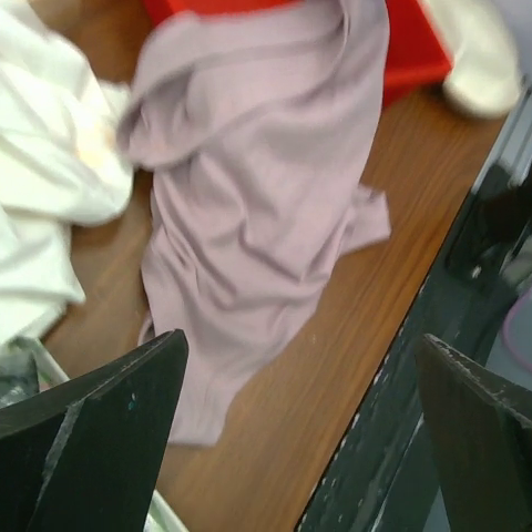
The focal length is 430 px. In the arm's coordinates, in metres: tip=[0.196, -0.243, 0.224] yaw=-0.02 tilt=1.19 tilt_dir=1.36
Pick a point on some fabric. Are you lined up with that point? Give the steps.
Fabric: pixel (253, 115)
Where the gripper would land, going straight down: (188, 376)
Error right in the picture ≈ 0.011 m
Error up in the picture ≈ 0.171 m
Picture right, in the arm's axes = (cos(yaw), sin(yaw)) = (cos(-0.02), sin(-0.02)) = (1.000, -0.020)
Picture up, in the arm's axes = (-sin(yaw), cos(yaw)) = (0.020, 1.000)
Move = error right × picture right + error up × picture up = 0.011 × (1.000, -0.020) + 0.171 × (0.020, 1.000) = (0.014, 0.171) m
Goal = tip + move = (0.196, -0.243) + (0.014, 0.171) = (0.210, -0.072) m
Distance to move = √(0.014² + 0.171²) = 0.172 m
Lined up (within 0.02 m)? 0.172 ≥ 0.02, so no
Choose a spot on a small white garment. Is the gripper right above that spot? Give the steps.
Small white garment: pixel (43, 171)
Where the gripper would land, going straight down: (188, 376)
Error right in the picture ≈ -0.110 m
Error up in the picture ≈ 0.119 m
Picture right, in the arm's axes = (cos(yaw), sin(yaw)) = (cos(-0.02), sin(-0.02)) = (1.000, -0.020)
Picture up, in the arm's axes = (-sin(yaw), cos(yaw)) = (0.020, 1.000)
Move = error right × picture right + error up × picture up = -0.110 × (1.000, -0.020) + 0.119 × (0.020, 1.000) = (-0.108, 0.121) m
Goal = tip + move = (0.196, -0.243) + (-0.108, 0.121) = (0.088, -0.122) m
Distance to move = √((-0.108)² + 0.121²) = 0.162 m
Lined up (within 0.02 m)? 0.162 ≥ 0.02, so no
